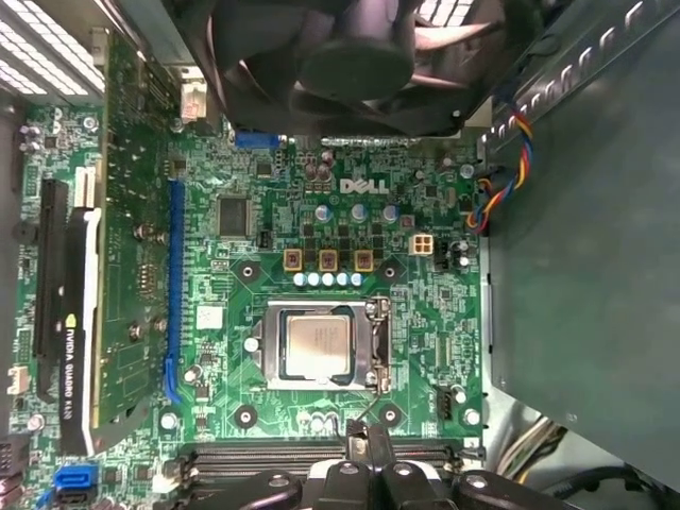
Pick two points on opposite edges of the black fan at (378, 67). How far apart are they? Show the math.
Real span ≈ 9.3 cm
Opposite edges: (201, 67), (511, 67)
Span in the image = 511 - 201 = 310 px
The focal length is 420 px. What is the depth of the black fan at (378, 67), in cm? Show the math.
Distance = focal length · real span / span in the image = 420 · 9.3 / 310 = 12.6 cm
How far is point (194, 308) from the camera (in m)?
0.22
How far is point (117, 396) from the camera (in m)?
0.16
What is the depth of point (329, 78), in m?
0.13
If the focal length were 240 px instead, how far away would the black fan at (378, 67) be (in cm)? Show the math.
Distance = focal length · real span / span in the image = 240 · 9.3 / 310 = 7.2 cm
